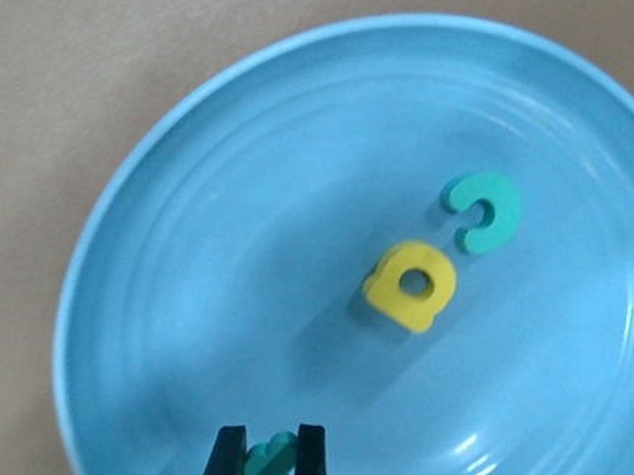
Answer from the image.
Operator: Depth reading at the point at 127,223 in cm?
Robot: Somewhere near 15.2 cm.
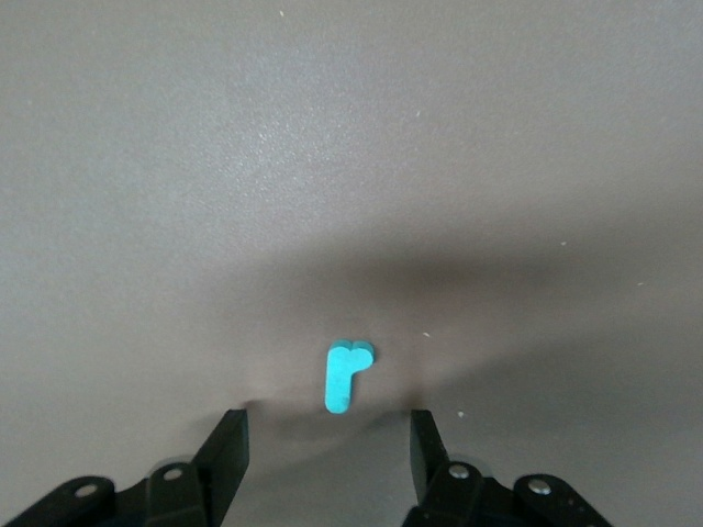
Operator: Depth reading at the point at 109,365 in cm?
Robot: Somewhere near 16.1 cm.
